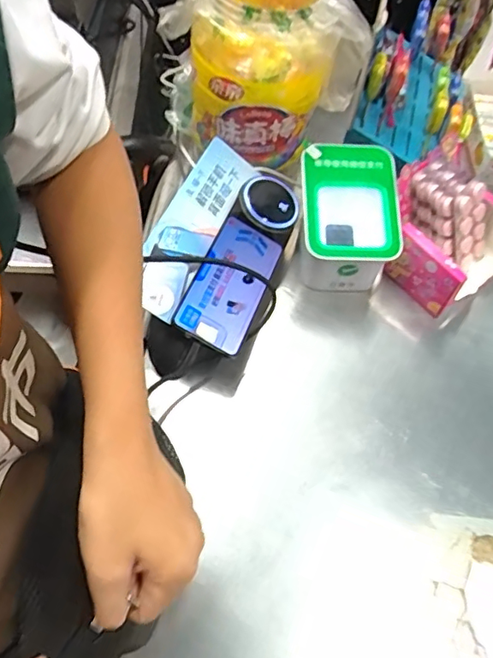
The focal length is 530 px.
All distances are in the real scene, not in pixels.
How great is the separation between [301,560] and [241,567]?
5.4 centimetres

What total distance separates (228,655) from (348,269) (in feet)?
1.278

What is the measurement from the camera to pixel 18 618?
1.071 ft

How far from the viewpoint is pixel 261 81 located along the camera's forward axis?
54.3 cm

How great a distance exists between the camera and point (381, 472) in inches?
20.38

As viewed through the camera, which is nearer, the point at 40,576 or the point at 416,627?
the point at 40,576

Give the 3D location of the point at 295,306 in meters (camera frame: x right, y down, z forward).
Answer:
(0.056, -0.025, 0.608)

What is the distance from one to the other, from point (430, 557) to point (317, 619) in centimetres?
11.8

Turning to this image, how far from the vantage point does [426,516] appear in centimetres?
49.7

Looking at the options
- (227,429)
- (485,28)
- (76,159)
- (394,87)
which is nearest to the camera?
(76,159)

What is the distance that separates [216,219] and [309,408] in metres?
0.228

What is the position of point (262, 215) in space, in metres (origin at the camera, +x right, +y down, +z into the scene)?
(0.018, -0.128, 0.599)

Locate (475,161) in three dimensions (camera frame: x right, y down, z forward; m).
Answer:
(0.303, -0.222, 0.707)

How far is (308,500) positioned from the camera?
1.634ft

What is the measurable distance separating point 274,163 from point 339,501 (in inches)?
15.45

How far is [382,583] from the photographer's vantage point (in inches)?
18.33

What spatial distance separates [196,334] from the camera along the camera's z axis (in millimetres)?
505

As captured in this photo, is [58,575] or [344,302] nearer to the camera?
[58,575]

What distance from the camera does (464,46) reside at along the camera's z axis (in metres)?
0.858

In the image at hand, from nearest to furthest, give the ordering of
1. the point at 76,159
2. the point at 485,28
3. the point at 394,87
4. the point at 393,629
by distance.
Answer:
the point at 76,159 < the point at 393,629 < the point at 394,87 < the point at 485,28

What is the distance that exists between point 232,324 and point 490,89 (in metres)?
0.576

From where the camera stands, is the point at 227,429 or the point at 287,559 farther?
the point at 227,429

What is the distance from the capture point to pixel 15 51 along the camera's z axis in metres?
0.237
